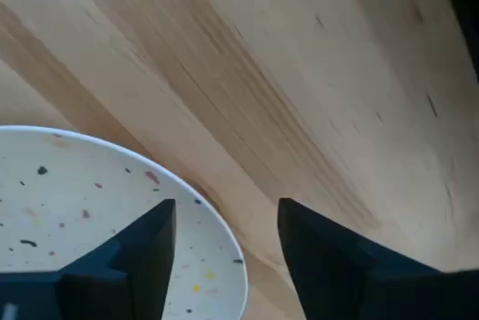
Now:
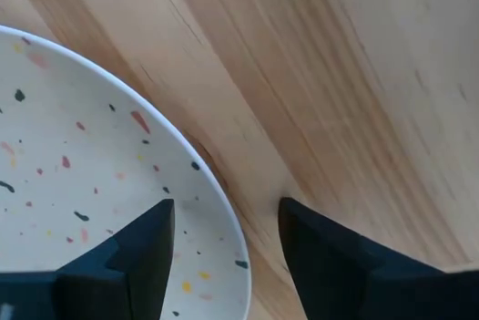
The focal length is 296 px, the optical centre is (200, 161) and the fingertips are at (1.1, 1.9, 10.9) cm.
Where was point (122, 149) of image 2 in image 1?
[135, 197]
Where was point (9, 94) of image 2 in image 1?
[32, 170]
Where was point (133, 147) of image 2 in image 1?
[145, 194]
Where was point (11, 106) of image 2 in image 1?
[34, 179]
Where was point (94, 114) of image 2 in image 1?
[110, 176]
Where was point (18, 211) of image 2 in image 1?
[41, 261]
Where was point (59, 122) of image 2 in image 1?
[79, 185]
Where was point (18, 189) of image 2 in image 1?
[41, 243]
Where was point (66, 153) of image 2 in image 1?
[85, 207]
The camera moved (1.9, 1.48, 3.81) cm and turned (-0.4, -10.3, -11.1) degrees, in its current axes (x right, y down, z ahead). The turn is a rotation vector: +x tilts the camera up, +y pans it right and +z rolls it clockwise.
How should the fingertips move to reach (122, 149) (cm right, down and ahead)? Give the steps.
Same point in image 1: (135, 197)
Lens distortion: small
Without the rotation = (135, 197) rotated by (0.4, 10.3, 11.1) degrees = (184, 186)
Disparity in x = 184 − 122 = 62 px
Pixels from centre = 184 − 200 = -16 px
Depth = (focal length × move right − pixels from centre × move ahead) / disparity = (296 × 1.9 − (-16) × 3.81) / 62 = (562.4 − (-60.96)) / 62 = 623.36 / 62 = 10.1 cm
Right of the camera = (x − centre x) × depth / focal length = (122 − 200) × 10.1 / 296 = -2.7 cm
Down from the camera = (y − centre y) × depth / focal length = (149 − 161) × 10.1 / 296 = -0.4 cm
From the fingertips = (right, down, depth) − fingertips = (-2.7, -0.4, 10.1) − (1.1, 1.9, 10.9) = (-3.8, -2.3, -0.8) cm
Is that point where the fingertips would close? no
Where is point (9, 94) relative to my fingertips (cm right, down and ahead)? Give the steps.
Same point in image 1: (32, 170)
Lens distortion: small
Without the rotation = (32, 170) rotated by (0.4, 10.3, 11.1) degrees = (98, 142)
Disparity in x = 98 − 9 = 89 px
Pixels from centre = 98 − 200 = -102 px
Depth = (focal length × move right − pixels from centre × move ahead) / disparity = (296 × 1.9 − (-102) × 3.81) / 89 = (562.4 − (-388.62)) / 89 = 951.02 / 89 = 10.7 cm
Right of the camera = (x − centre x) × depth / focal length = (9 − 200) × 10.7 / 296 = -6.9 cm
Down from the camera = (y − centre y) × depth / focal length = (94 − 161) × 10.7 / 296 = -2.4 cm
From the fingertips = (right, down, depth) − fingertips = (-6.9, -2.4, 10.7) − (1.1, 1.9, 10.9) = (-8.0, -4.3, -0.2) cm
Is that point where the fingertips would close? no
